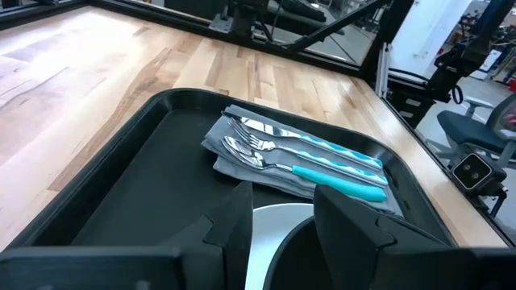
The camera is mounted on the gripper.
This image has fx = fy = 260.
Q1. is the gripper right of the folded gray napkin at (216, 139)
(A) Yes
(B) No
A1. A

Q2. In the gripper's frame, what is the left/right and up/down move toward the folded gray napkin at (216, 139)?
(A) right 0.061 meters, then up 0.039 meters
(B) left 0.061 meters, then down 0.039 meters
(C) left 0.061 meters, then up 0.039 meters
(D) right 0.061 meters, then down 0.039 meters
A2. B

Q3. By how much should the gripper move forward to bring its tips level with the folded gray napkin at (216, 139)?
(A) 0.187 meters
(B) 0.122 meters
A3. A

